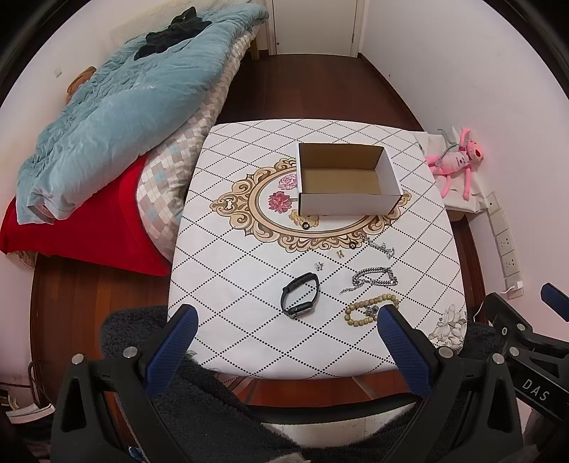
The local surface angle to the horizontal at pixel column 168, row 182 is 51°.
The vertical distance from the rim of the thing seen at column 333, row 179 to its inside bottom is 6.6 centimeters.
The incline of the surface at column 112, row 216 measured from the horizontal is 63°.
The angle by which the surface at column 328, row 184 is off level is 0°.
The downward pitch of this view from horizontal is 65°.
